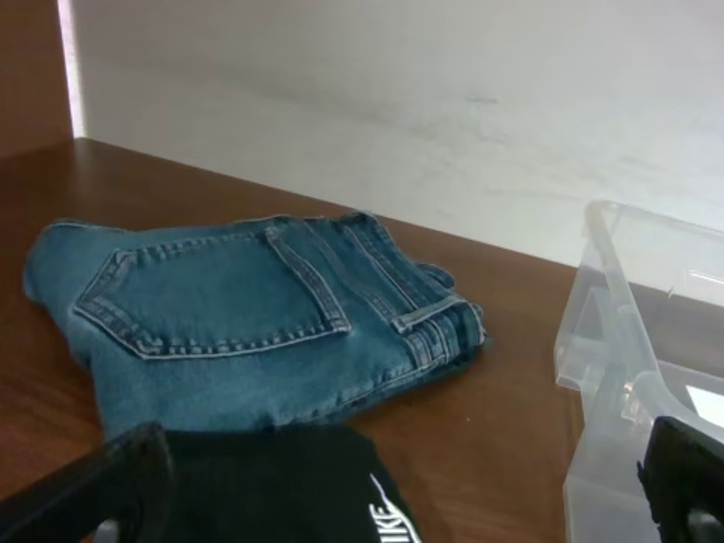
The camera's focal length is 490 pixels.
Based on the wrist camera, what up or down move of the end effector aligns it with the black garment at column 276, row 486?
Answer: down 13.0 cm
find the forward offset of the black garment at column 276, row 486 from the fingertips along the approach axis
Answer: 10.0 cm
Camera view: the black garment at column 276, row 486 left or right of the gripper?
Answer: left
